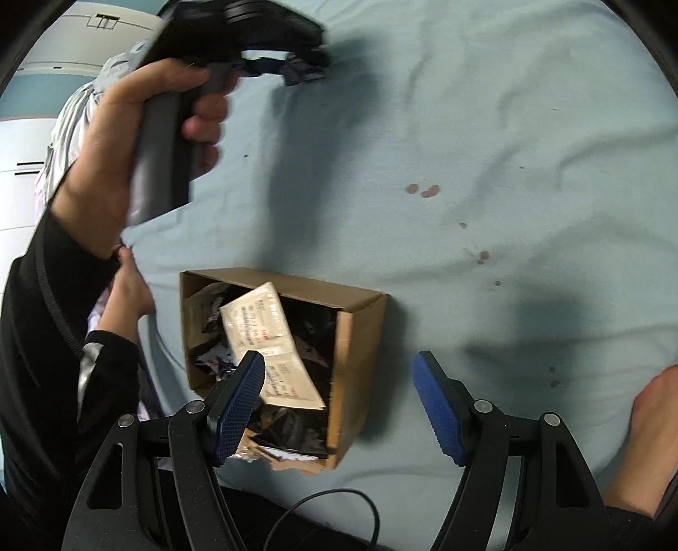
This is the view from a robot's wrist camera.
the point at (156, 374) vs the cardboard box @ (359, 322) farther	The point at (156, 374)
